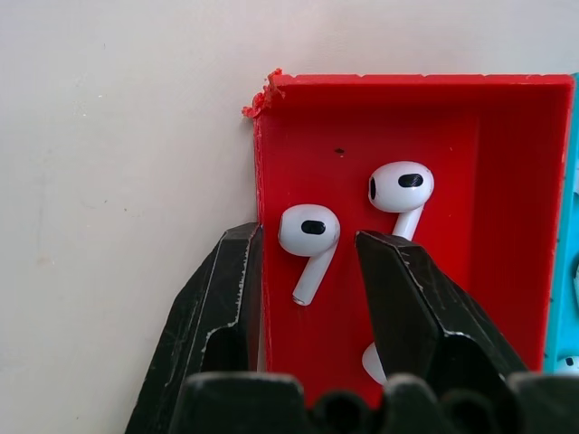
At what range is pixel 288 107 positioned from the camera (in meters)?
0.097

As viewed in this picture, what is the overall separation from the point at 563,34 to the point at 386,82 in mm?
77

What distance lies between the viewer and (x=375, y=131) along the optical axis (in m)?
0.107

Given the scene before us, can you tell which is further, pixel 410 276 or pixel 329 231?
pixel 329 231

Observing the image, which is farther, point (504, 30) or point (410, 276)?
point (504, 30)

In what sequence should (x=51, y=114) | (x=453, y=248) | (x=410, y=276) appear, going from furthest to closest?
(x=453, y=248)
(x=51, y=114)
(x=410, y=276)

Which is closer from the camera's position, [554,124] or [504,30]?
[554,124]

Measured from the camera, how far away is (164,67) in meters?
0.098

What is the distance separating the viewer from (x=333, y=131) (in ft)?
0.345

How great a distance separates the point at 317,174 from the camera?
10.7 cm

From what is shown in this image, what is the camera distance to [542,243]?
0.089 meters

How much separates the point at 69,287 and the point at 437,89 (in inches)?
4.47

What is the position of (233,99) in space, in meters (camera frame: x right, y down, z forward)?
(-0.014, -0.033, 0.101)

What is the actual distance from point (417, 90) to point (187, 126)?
61mm

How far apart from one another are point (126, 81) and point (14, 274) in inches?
2.53

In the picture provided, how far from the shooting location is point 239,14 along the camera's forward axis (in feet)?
0.321

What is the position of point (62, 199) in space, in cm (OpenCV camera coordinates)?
(-6.3, -0.5, 10.1)

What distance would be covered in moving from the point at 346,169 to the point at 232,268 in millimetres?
49

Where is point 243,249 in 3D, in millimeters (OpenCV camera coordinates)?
(-10, 8, 88)

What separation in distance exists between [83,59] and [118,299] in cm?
6.9

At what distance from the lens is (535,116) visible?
91 millimetres

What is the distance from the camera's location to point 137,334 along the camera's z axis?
109 mm

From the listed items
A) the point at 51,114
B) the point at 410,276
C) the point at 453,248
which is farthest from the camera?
the point at 453,248
